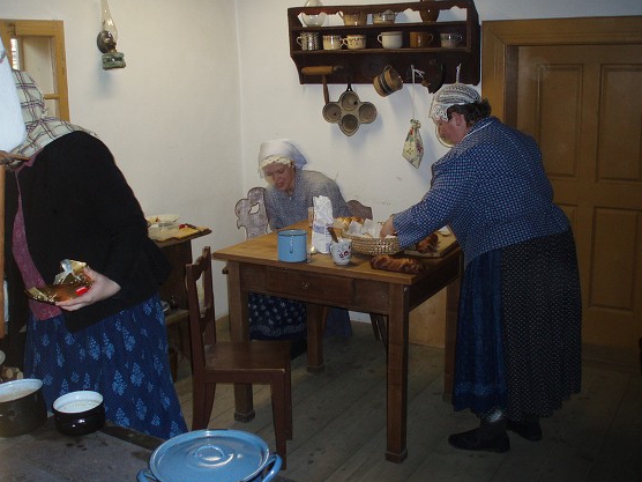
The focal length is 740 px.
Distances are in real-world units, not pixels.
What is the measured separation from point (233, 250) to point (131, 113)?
1195 millimetres

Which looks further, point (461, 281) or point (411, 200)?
point (411, 200)

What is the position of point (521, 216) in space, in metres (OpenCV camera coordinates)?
(0.76, -0.09, 2.81)

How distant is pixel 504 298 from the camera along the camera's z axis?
2.91m

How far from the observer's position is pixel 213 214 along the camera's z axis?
15.3 ft

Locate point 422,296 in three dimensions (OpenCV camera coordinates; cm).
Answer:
(41, 23, 304)

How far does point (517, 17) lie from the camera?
12.7 feet

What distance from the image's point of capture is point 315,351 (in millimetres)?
3988

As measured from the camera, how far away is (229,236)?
485 cm

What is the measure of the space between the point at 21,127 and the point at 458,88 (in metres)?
2.24

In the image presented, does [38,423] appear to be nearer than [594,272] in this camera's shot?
Yes

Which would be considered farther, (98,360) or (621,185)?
(621,185)

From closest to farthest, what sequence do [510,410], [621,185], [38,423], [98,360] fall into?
[38,423] < [98,360] < [510,410] < [621,185]

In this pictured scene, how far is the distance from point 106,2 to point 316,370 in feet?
7.16

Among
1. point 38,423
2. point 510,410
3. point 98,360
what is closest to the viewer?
point 38,423

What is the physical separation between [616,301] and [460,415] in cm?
124

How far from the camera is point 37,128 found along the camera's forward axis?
1693mm

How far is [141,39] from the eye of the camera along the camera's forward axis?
4.01 meters

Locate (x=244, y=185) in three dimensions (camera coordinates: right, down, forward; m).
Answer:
(-0.51, -0.37, 4.94)

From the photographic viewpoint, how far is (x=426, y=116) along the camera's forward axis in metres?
4.21

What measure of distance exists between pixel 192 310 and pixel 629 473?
184cm

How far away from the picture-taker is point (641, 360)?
3.48 meters

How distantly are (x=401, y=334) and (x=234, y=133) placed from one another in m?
2.35
